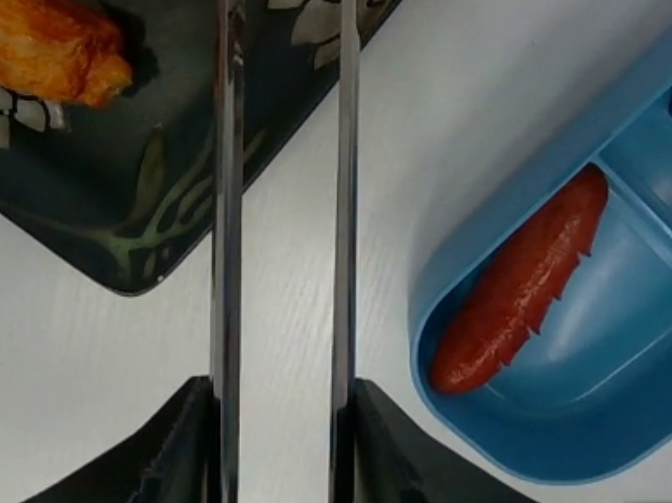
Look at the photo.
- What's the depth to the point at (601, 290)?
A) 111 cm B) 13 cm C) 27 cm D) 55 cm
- C
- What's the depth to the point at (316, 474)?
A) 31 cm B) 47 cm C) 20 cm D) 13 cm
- A
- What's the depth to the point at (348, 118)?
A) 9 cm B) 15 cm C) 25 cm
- C
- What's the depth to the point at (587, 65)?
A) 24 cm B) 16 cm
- A
